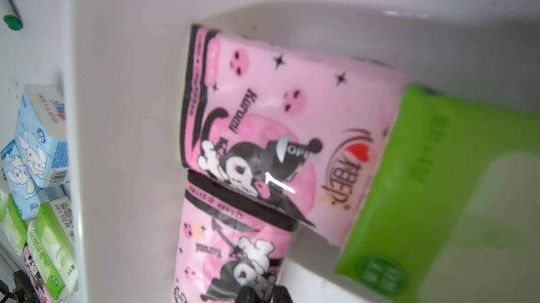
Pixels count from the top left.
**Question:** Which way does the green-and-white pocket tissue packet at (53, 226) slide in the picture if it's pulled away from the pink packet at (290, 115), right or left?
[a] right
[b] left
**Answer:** [b]

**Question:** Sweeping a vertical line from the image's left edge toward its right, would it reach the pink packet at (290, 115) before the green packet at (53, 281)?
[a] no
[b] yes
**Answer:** [a]

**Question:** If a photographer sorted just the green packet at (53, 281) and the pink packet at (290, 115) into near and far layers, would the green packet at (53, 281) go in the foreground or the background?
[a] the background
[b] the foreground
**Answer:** [a]

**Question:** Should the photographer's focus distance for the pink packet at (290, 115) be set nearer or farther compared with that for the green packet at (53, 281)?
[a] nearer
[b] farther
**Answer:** [a]

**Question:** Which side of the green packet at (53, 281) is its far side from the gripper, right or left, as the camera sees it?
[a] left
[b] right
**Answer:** [a]

